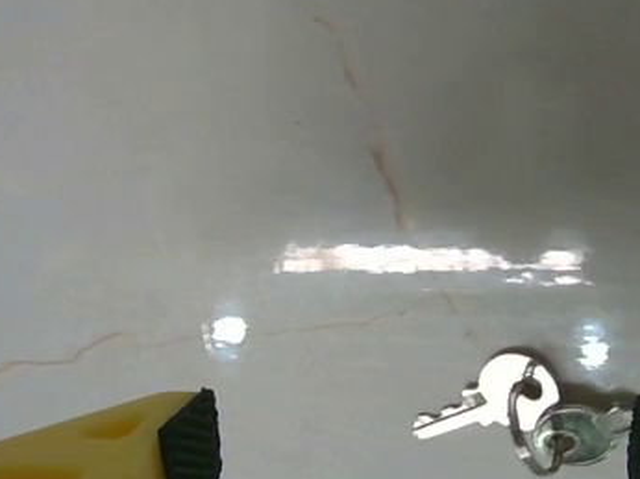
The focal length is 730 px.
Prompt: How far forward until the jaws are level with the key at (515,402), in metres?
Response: ~0.027 metres

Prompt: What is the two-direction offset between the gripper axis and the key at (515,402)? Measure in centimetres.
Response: right by 1.6 centimetres, down by 2.1 centimetres

